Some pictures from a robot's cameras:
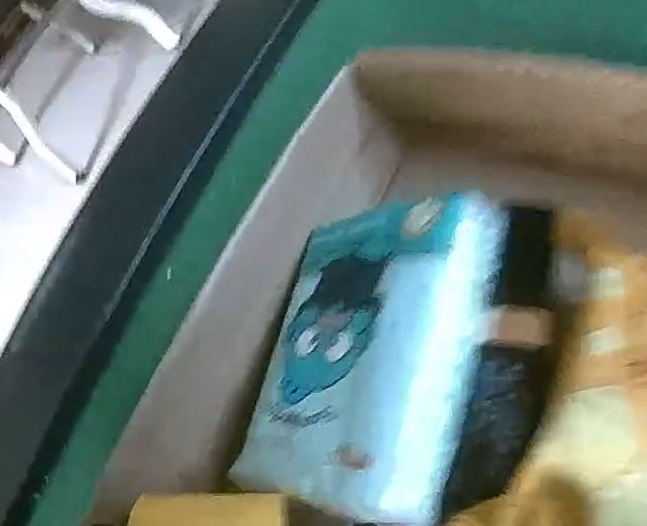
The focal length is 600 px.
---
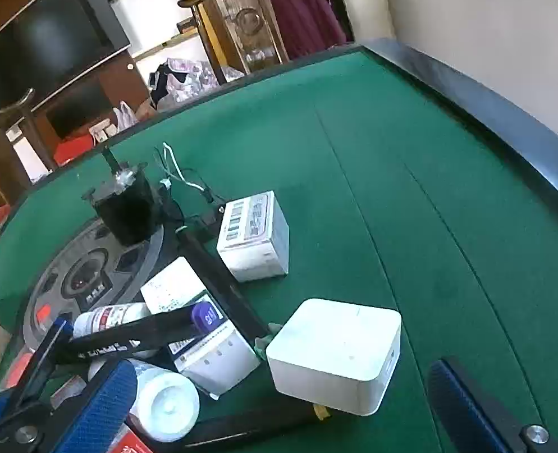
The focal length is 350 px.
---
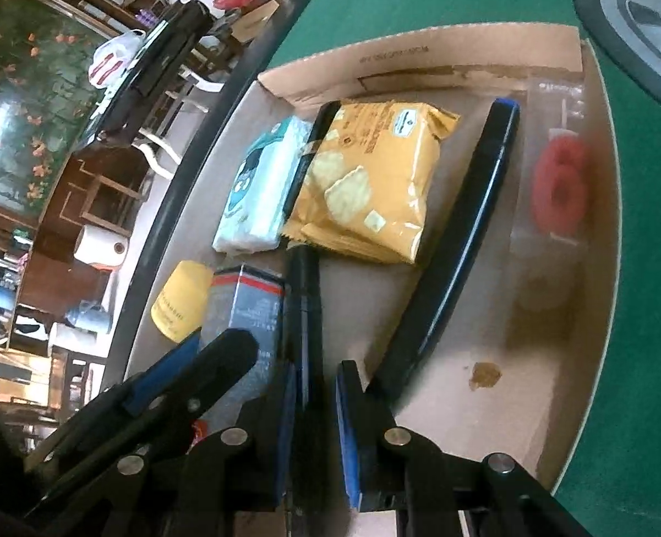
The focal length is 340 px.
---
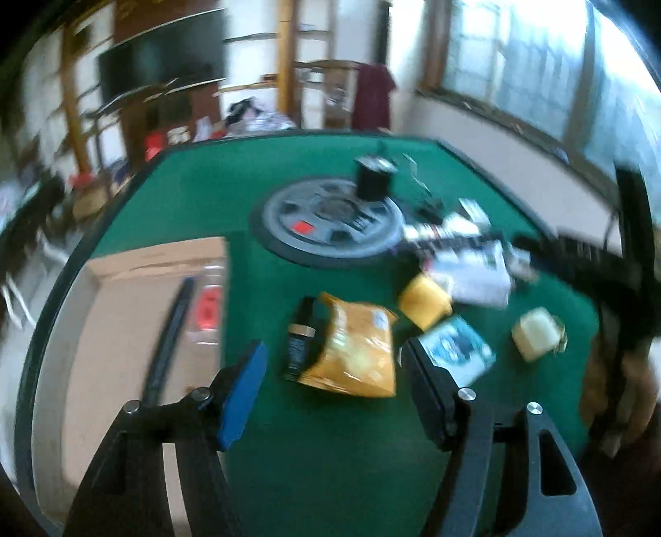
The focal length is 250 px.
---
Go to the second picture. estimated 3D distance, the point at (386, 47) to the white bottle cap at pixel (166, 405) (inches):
23.0
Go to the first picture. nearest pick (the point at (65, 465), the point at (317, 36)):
point at (65, 465)
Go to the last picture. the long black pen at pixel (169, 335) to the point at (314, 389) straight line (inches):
5.1
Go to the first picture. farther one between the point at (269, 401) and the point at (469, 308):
point at (269, 401)
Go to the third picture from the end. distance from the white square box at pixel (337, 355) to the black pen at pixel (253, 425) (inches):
2.1
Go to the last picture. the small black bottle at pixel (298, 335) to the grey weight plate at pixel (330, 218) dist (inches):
7.2
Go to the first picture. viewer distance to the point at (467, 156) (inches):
7.3
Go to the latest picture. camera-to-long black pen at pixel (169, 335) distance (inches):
7.0
